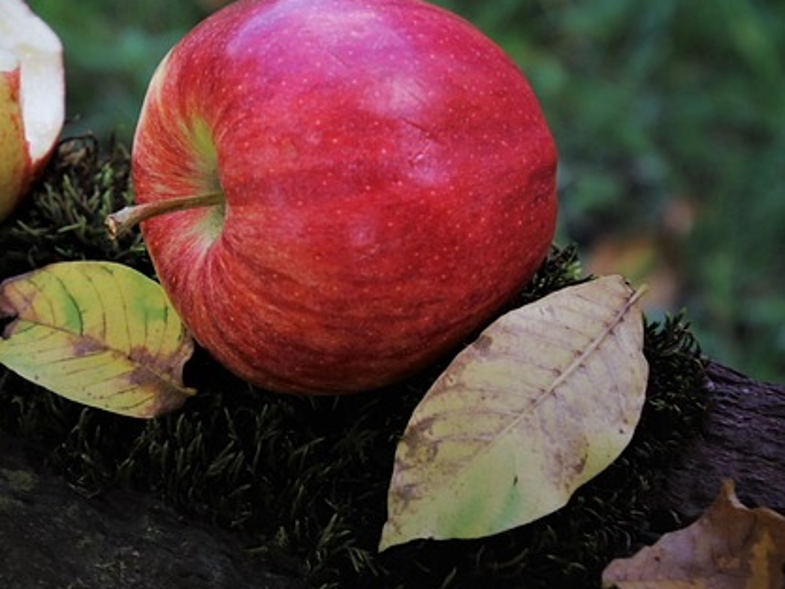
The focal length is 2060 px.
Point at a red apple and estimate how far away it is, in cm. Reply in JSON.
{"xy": [341, 185], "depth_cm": 36.1}
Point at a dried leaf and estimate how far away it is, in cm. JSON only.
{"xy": [522, 416], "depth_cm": 36.1}
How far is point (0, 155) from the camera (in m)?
0.406
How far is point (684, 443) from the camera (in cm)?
38.3
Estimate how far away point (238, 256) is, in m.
0.369
